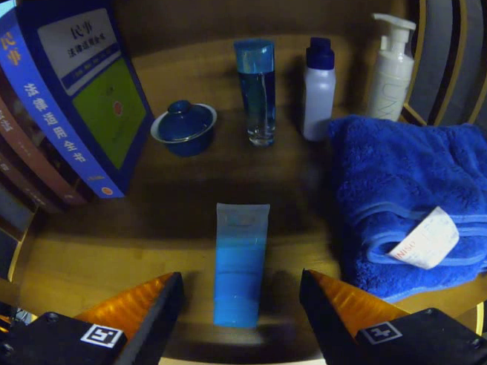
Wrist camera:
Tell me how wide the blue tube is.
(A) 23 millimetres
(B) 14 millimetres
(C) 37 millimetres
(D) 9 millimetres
C
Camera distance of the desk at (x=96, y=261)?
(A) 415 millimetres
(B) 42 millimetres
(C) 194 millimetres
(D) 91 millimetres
C
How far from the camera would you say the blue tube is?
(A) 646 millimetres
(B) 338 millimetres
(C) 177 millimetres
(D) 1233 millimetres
C
